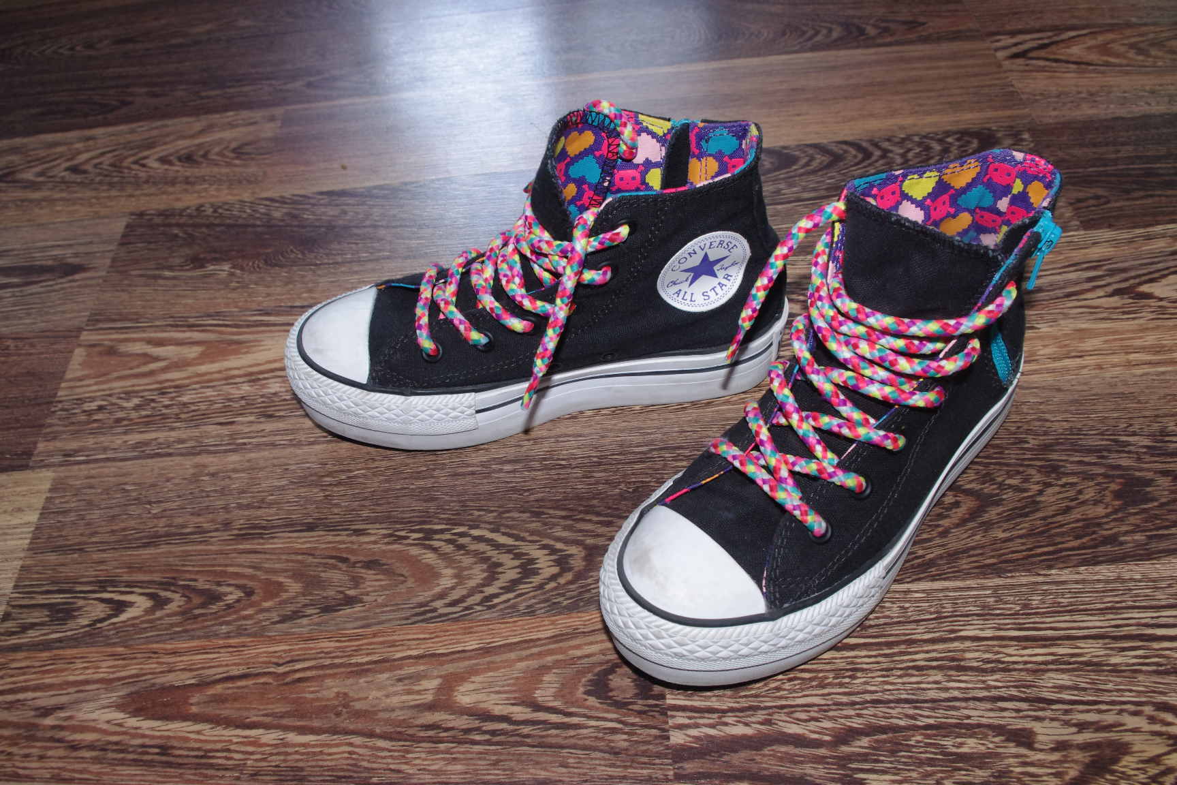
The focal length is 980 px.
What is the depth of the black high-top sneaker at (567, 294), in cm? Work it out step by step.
Opposite edges: (288, 334), (777, 239)
True span across the view ≈ 22.1 cm
Apparent span = √((777 - 288)² + (334 - 239)²) = 498 px
Depth = focal length · true span / apparent span = 980 · 22.1 / 498 = 43.5 cm
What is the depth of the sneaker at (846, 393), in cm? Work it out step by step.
Opposite edges: (992, 151), (694, 685)
True span across the view ≈ 23.3 cm
Apparent span = √((992 - 694)² + (685 - 151)²) = 612 px
Depth = focal length · true span / apparent span = 980 · 23.3 / 612 = 37.3 cm
